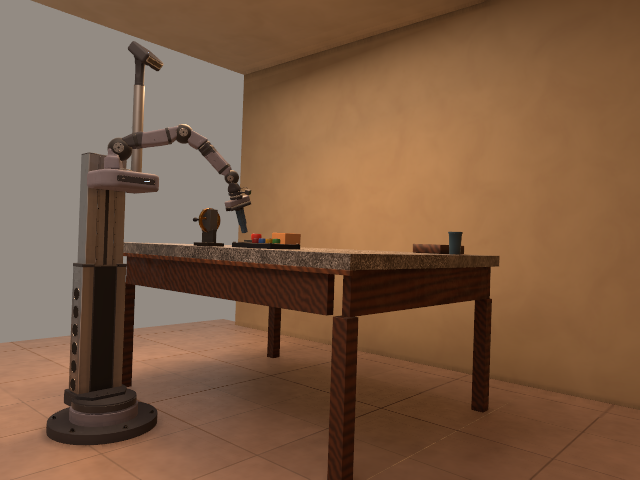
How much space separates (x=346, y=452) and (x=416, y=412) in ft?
3.176

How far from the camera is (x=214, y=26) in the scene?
4.194 metres

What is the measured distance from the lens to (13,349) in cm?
388.1

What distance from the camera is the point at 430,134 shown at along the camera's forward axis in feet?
12.710

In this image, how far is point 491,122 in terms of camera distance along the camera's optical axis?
355.4 centimetres

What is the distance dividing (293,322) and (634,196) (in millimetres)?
2966

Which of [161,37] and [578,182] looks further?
[161,37]

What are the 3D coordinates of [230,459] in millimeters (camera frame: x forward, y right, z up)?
(2065, -365, -895)

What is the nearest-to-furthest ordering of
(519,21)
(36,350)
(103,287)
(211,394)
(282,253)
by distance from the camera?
(282,253), (103,287), (211,394), (519,21), (36,350)

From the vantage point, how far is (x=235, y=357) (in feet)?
12.708

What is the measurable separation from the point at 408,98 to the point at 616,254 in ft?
6.217

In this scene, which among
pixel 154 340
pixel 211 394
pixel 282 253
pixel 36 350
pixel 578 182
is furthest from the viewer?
pixel 154 340

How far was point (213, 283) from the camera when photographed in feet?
7.866

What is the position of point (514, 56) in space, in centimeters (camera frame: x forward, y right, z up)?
(345.9, 132.9, 125.4)

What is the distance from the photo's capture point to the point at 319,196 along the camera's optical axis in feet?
15.152

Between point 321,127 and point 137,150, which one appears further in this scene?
point 321,127

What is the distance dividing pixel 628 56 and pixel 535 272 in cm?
140.4

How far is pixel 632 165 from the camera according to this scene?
117.08 inches

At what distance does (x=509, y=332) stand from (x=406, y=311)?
815 mm

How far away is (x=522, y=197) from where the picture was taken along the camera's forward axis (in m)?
3.395

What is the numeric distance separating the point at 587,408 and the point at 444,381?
852 millimetres

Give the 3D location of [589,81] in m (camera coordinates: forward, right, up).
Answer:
(3.141, 1.672, 0.983)

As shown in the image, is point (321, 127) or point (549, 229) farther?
point (321, 127)
